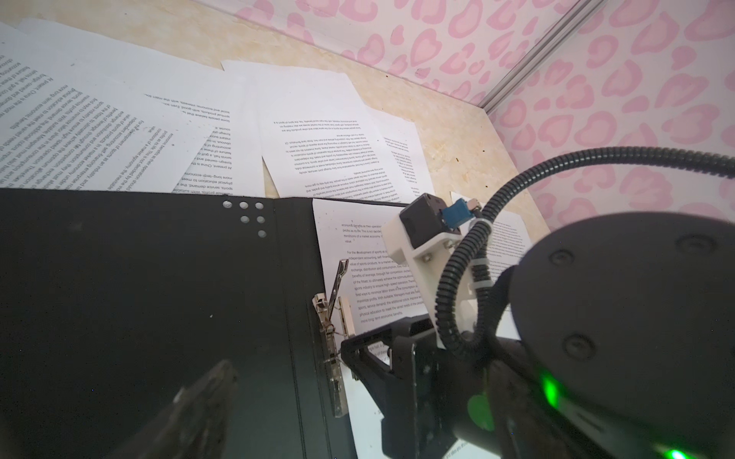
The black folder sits 195 mm from the gripper's fingertips.
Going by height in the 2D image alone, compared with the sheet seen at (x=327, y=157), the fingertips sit lower.
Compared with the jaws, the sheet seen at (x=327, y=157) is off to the left.
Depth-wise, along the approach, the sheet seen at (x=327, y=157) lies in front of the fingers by 299 mm.
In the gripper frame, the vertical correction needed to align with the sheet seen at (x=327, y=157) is 12 mm up.
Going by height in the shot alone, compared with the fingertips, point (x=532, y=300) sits higher.
